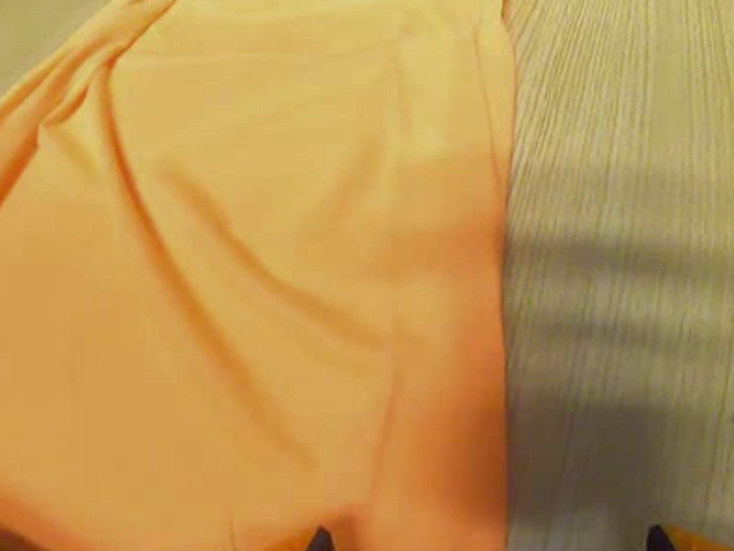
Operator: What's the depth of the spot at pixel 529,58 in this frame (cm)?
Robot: Roughly 26 centimeters.
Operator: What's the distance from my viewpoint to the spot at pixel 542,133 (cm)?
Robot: 23 centimeters from the camera.
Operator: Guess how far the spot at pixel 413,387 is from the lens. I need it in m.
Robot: Depth: 0.17 meters.
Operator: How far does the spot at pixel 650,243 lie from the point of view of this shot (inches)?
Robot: About 7 inches from the camera.
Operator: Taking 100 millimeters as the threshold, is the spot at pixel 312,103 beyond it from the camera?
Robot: yes
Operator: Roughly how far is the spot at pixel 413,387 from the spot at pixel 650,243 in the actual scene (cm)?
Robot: About 10 centimeters.
